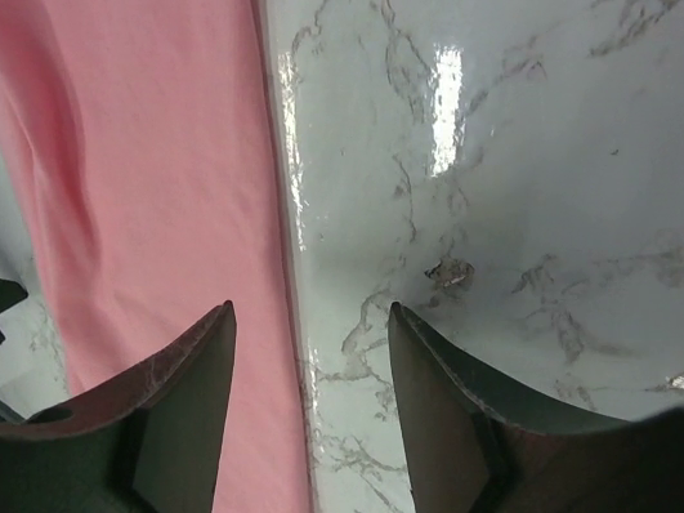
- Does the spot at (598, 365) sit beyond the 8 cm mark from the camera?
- yes
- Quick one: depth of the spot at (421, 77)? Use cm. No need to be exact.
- 12 cm
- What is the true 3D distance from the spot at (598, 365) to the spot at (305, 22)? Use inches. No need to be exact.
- 5 in
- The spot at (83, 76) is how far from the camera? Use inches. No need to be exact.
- 8 in
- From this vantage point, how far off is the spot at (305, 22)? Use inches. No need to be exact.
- 5 in
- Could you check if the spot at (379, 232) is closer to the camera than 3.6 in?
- no
